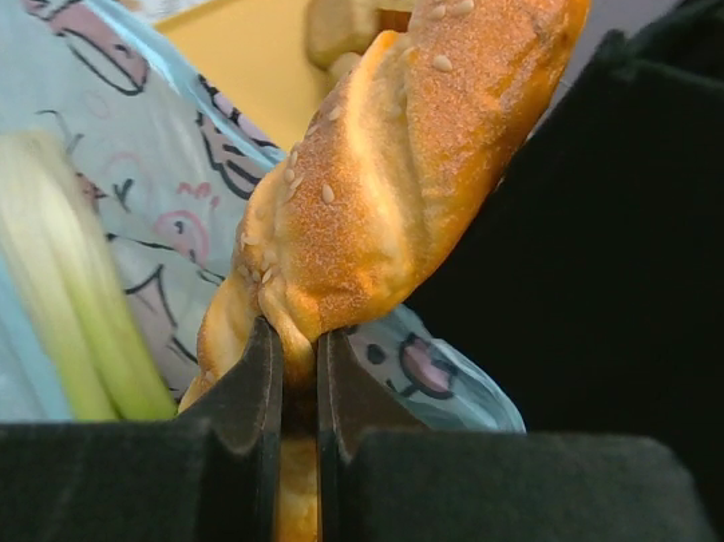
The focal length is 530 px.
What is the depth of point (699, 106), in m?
0.094
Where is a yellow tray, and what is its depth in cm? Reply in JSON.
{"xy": [241, 38], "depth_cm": 52.1}
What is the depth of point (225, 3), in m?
0.541
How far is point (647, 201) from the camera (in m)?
0.110
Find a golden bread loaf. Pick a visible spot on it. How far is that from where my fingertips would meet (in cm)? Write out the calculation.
Where the fingertips would meet: pixel (303, 331), depth ≈ 14.9 cm
Golden bread loaf: pixel (371, 201), depth ≈ 11.9 cm
Ahead = object depth − fingertip depth = 11.9 − 14.9 = -3.0 cm
Right of the fingertips ≈ 1.6 cm
Down from the fingertips ≈ -3.3 cm
Total distance = √(ahead² + right² + down²) = √((-3.0)² + 1.6² + (-3.3)²) = 4.7 cm
